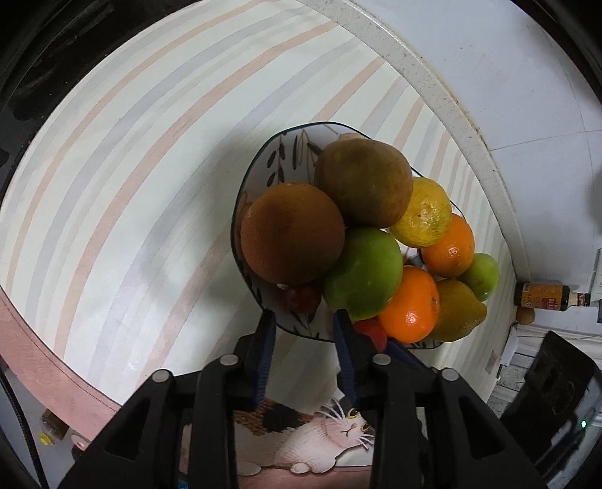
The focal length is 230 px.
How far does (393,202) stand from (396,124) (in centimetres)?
15.6

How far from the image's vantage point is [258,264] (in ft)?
0.357

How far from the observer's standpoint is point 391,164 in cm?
11.9

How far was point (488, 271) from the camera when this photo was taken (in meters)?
0.183

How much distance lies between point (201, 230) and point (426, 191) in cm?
16.4

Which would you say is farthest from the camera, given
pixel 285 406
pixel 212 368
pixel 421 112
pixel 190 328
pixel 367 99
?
pixel 421 112

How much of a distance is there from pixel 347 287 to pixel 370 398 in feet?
0.225

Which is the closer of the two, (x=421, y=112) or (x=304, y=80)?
(x=304, y=80)

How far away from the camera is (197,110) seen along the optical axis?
0.138m

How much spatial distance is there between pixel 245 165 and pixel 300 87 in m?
0.096

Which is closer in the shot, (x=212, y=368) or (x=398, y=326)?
(x=212, y=368)

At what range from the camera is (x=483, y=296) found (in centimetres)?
18.8

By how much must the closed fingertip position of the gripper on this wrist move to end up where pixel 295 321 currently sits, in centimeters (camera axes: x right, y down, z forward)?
(-0.5, 0.8, 1.5)

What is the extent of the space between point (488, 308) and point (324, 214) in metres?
0.413

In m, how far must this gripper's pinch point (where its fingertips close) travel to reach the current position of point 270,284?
0.027

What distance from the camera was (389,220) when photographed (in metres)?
0.136

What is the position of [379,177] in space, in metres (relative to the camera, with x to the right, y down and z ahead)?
(0.042, -0.043, 0.117)

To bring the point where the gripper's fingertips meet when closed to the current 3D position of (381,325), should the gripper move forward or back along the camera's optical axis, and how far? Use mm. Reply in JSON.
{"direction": "forward", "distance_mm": 22}

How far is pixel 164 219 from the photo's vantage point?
0.134 m

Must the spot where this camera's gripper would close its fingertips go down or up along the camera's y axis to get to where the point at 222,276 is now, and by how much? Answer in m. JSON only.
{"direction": "up", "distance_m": 0.020}

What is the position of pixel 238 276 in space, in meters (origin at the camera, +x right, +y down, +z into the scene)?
(-0.044, 0.015, 0.156)

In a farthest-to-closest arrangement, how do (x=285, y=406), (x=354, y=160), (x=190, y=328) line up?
(x=285, y=406) > (x=190, y=328) > (x=354, y=160)

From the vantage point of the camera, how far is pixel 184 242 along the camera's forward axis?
140 millimetres

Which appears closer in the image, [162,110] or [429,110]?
[162,110]

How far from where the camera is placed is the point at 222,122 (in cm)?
14.6

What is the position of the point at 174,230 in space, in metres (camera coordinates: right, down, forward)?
(-0.086, -0.016, 0.138)

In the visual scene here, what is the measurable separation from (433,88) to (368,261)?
0.279 meters
